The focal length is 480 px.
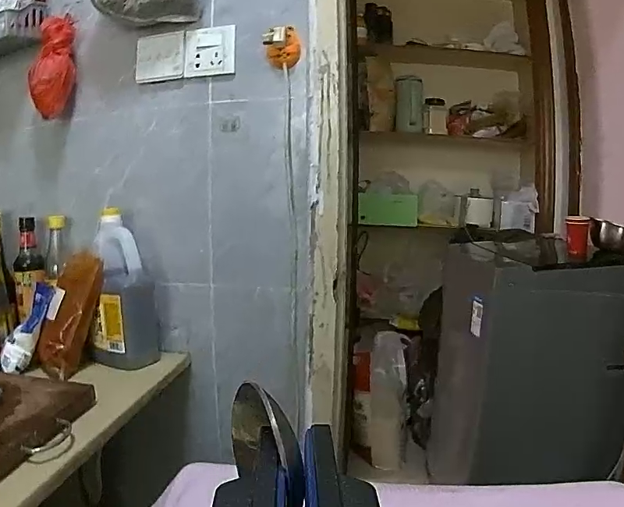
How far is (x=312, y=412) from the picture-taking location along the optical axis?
778mm

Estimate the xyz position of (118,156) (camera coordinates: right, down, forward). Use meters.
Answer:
(-0.323, -0.172, 0.756)

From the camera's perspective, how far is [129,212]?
2.505 ft

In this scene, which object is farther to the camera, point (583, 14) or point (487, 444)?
point (583, 14)

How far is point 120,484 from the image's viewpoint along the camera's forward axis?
0.83m

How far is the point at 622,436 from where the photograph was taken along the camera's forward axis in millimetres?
1052

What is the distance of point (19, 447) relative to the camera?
1.325ft

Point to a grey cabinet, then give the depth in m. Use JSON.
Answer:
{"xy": [524, 353], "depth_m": 1.053}

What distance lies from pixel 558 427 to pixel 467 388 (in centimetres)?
27.6

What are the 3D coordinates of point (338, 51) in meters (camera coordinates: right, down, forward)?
(0.044, -0.319, 0.710)

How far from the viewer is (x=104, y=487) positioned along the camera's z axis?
2.722 ft

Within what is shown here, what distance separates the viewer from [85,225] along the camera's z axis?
2.552 feet

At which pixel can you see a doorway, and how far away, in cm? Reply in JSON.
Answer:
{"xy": [501, 182], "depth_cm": 197.5}

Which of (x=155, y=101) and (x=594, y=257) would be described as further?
(x=594, y=257)

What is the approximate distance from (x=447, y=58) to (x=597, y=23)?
72.5cm

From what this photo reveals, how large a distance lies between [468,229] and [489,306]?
816 millimetres

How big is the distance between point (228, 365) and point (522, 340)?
69.7 centimetres

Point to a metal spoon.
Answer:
[255,420]

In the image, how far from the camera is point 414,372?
1694 millimetres

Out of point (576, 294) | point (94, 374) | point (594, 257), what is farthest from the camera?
point (594, 257)
